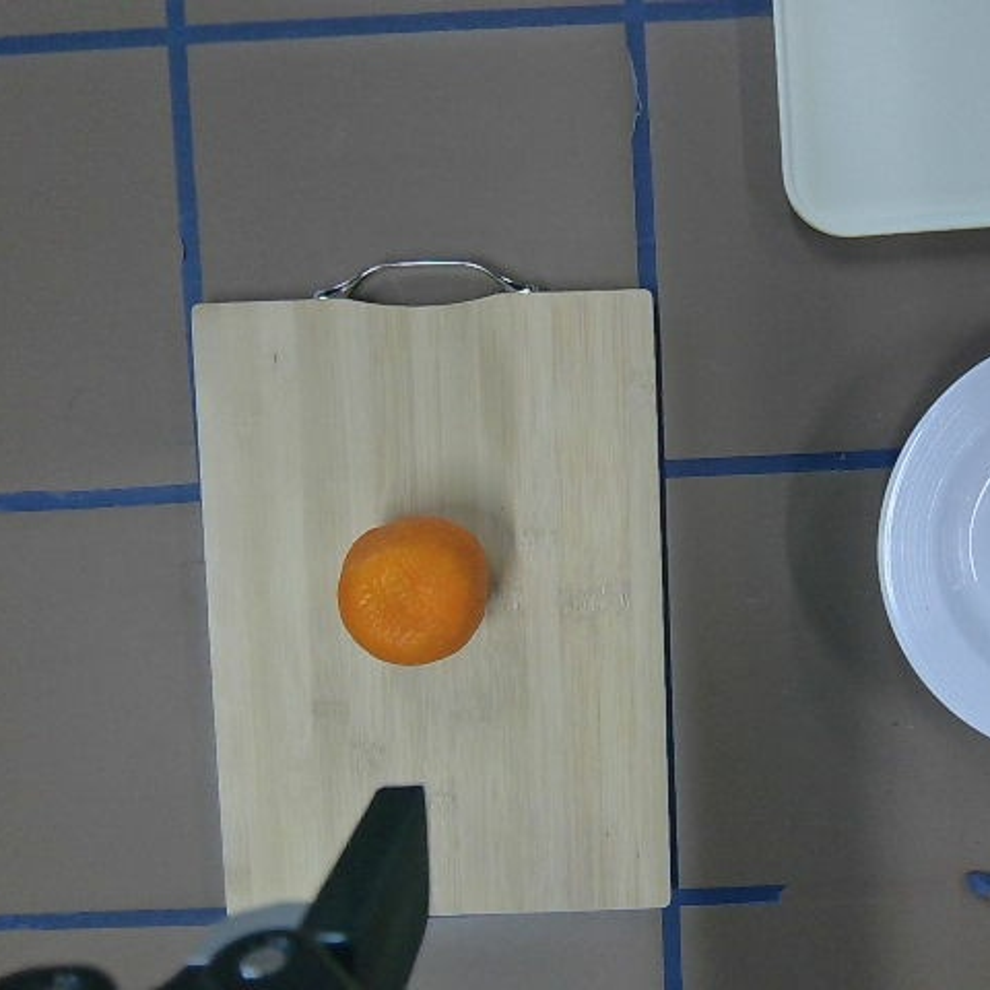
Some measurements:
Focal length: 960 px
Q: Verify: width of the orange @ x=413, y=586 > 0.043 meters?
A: yes
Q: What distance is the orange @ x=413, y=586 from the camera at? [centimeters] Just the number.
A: 45.0
